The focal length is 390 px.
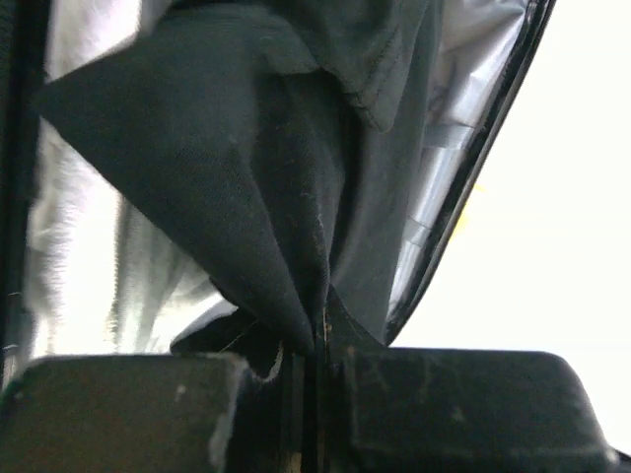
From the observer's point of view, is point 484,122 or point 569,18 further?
point 569,18

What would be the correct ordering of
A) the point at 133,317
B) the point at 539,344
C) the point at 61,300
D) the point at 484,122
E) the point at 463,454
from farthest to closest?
the point at 539,344, the point at 484,122, the point at 133,317, the point at 61,300, the point at 463,454

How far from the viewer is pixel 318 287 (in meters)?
0.120

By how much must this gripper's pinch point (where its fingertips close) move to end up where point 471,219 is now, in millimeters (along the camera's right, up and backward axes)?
(288, 54, -559)

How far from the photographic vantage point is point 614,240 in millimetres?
589

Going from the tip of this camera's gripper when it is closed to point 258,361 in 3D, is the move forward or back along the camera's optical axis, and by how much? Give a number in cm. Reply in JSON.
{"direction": "back", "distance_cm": 7.5}

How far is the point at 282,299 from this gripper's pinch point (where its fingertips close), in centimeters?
4.9

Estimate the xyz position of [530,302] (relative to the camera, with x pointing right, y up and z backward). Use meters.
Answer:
(0.376, -0.111, -0.673)

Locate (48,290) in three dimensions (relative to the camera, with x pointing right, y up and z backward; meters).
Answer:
(-0.076, -0.015, -0.109)

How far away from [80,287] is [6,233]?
0.026 metres

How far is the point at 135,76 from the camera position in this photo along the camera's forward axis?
9.6cm

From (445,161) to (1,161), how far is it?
37.7 centimetres

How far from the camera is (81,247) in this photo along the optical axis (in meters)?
0.111

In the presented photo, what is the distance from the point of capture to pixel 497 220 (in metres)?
0.683

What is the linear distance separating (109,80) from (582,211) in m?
0.698

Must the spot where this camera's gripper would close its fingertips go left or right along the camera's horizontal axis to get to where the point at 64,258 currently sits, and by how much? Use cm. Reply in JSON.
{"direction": "left", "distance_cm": 6.8}

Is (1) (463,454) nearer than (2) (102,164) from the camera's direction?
Yes

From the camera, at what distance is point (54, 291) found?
11.1 centimetres

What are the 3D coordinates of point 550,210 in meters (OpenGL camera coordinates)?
(0.387, 0.047, -0.633)

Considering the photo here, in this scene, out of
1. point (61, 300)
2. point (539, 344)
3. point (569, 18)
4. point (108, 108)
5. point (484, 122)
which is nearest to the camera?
point (108, 108)

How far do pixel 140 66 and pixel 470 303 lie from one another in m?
0.741

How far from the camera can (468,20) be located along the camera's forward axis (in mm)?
373

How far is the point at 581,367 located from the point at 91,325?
2.468 feet

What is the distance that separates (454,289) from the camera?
75.1cm

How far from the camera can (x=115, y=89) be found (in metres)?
0.094

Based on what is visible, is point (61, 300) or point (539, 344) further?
point (539, 344)

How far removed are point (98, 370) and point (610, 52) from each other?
2.437 feet
